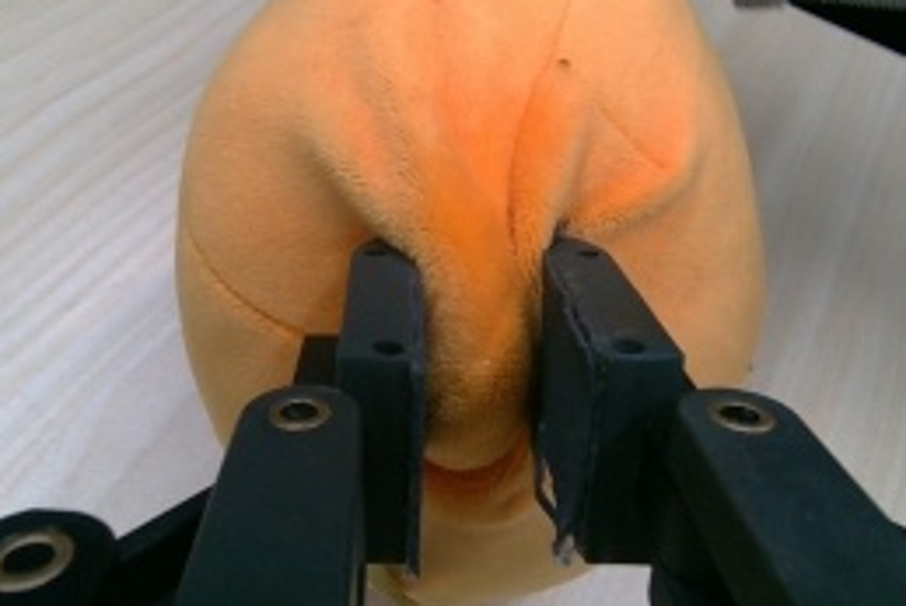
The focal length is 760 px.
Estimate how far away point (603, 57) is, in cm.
9.9
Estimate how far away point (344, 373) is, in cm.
7.7
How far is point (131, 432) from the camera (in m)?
0.196
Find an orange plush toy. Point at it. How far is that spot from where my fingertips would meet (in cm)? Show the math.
Where the fingertips would meet: at (474, 309), depth ≈ 11.4 cm
Orange plush toy: at (466, 103), depth ≈ 9.6 cm
Forward = object depth - fingertip depth = 9.6 - 11.4 = -1.8 cm
Right of the fingertips ≈ -0.2 cm
Down from the fingertips ≈ -2.7 cm
Distance = √(forward² + right² + down²) = √((-1.8)² + (-0.2)² + (-2.7)²) = 3.3 cm
